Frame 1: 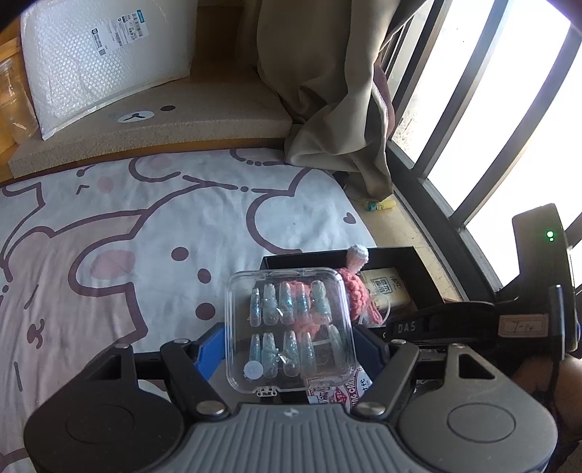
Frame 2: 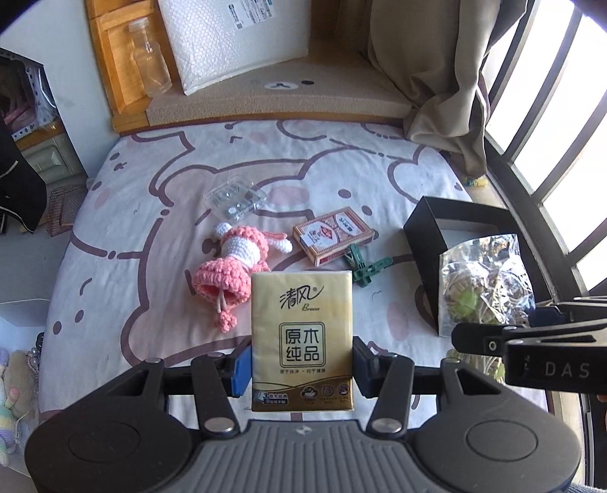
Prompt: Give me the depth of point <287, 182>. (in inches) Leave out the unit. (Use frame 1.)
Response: 17

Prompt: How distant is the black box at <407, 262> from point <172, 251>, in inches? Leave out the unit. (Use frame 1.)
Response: 12

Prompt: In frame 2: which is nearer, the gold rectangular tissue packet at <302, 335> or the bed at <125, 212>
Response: gold rectangular tissue packet

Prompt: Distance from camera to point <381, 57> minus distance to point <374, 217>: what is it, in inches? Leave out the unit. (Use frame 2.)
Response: 6

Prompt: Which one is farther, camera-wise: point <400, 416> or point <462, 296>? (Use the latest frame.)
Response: point <462, 296>

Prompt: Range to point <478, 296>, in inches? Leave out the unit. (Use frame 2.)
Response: 6

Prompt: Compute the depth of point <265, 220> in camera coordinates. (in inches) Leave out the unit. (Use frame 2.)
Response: 15

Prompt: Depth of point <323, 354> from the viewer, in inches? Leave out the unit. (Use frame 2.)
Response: 5

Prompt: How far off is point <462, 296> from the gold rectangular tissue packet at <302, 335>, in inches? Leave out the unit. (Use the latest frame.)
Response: 4

